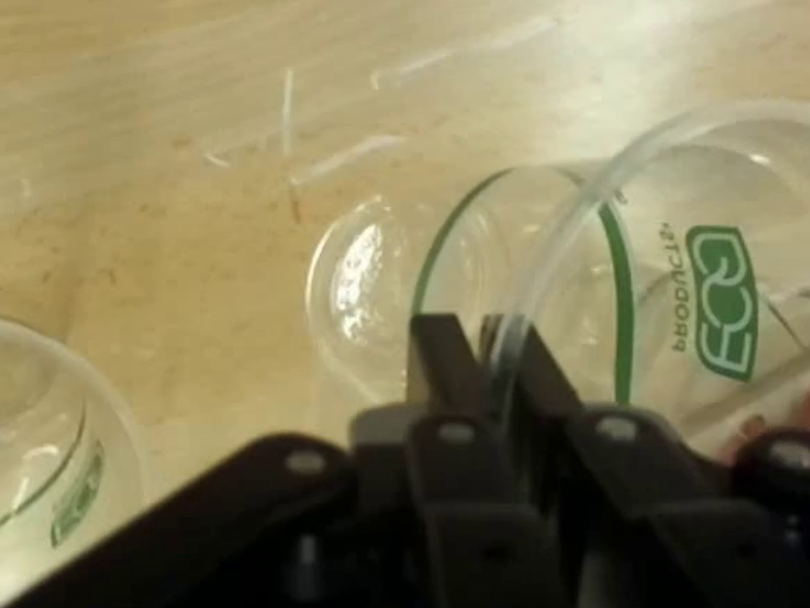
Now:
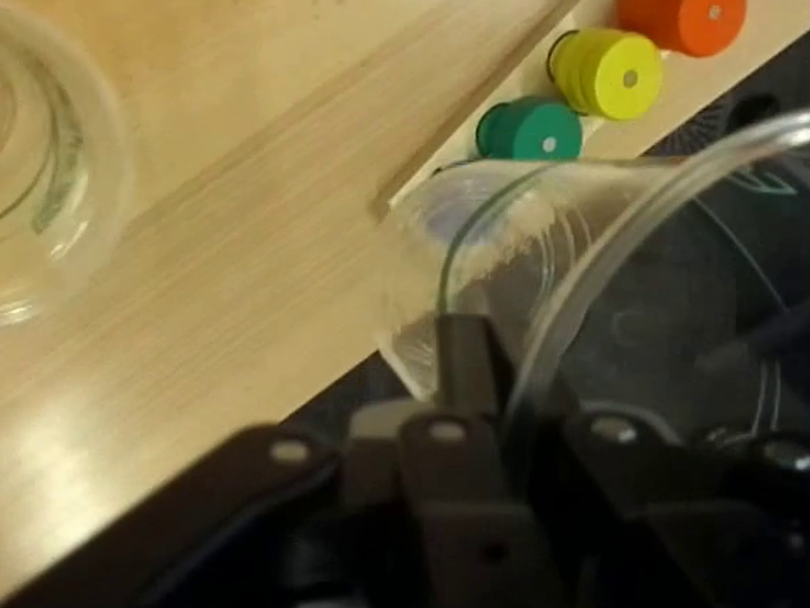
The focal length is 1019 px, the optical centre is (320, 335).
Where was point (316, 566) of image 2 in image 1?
on the gripper
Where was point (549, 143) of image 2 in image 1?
hidden
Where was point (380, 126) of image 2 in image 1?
hidden
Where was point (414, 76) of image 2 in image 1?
hidden
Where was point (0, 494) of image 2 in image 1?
out of view
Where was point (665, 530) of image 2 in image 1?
on the gripper
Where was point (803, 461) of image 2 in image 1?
on the gripper
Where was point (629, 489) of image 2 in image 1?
on the gripper
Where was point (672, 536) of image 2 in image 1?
on the gripper
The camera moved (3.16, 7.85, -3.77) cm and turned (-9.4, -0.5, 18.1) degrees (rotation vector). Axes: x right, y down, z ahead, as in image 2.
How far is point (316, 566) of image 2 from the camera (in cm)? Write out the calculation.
In image 1: it moves with the camera, so can't triangulate
Depth: about 12.4 cm
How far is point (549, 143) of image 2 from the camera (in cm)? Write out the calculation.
In image 1: hidden, so can't triangulate
Depth: about 44.7 cm
